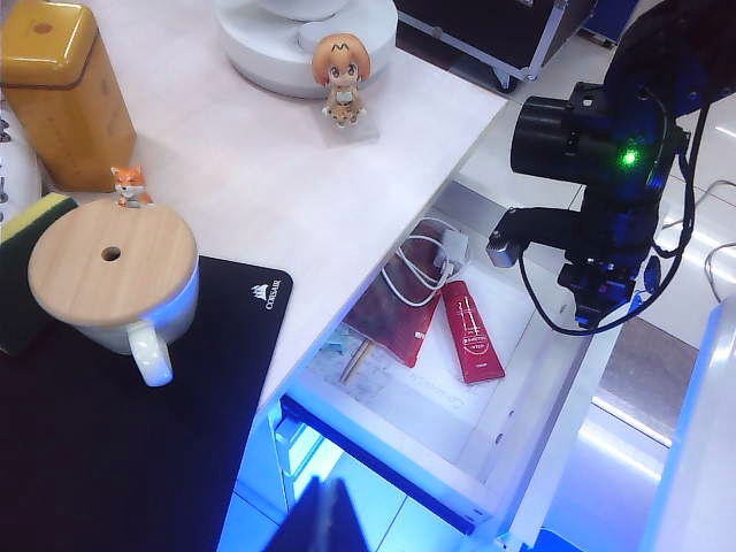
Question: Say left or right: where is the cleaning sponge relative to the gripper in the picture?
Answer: left

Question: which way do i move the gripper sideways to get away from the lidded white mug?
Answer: right

